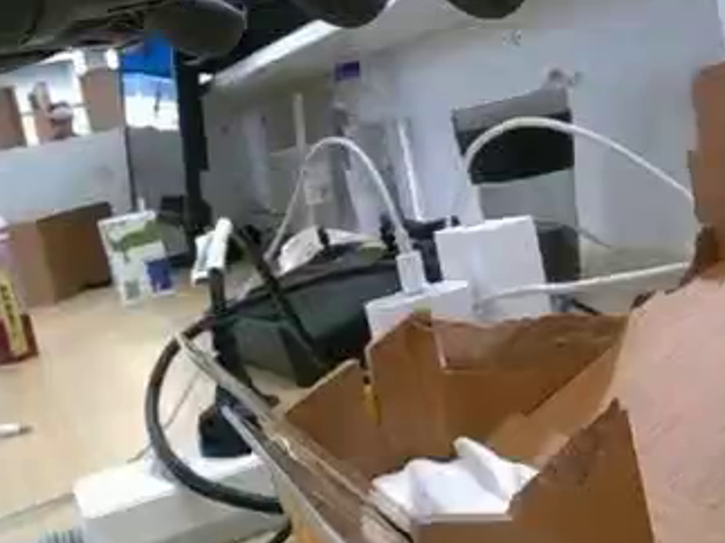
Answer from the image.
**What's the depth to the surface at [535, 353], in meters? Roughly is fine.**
That's 0.28 meters.

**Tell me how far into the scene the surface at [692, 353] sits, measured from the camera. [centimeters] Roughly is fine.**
The depth is 25 centimeters.

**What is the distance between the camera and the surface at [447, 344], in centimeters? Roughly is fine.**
28 centimeters or so.

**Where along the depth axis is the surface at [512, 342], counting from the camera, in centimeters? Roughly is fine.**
28 centimeters, roughly.

